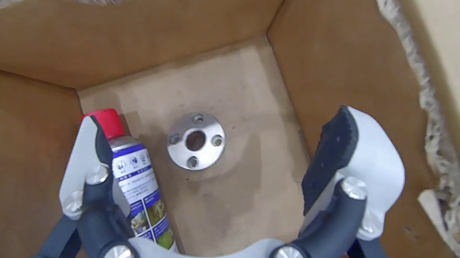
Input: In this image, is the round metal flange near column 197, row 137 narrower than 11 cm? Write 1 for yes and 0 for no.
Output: 1
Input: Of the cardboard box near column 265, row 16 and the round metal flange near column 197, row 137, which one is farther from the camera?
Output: The round metal flange.
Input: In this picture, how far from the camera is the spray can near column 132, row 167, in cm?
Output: 18.0 cm.
